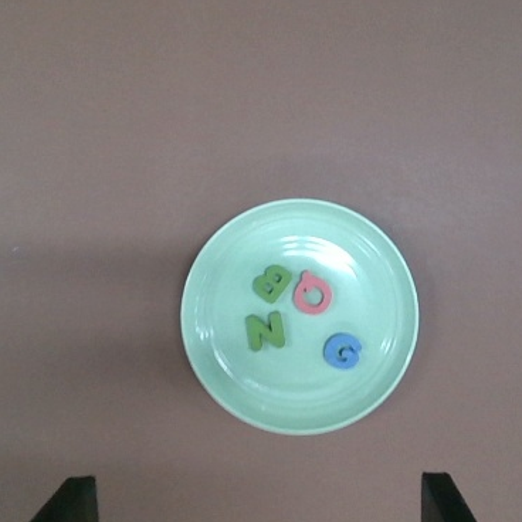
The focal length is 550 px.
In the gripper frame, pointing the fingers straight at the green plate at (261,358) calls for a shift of 0.6 in to the left and 1.7 in down.
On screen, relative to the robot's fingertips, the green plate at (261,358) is higher.
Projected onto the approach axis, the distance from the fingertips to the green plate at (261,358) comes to 12.4 in.
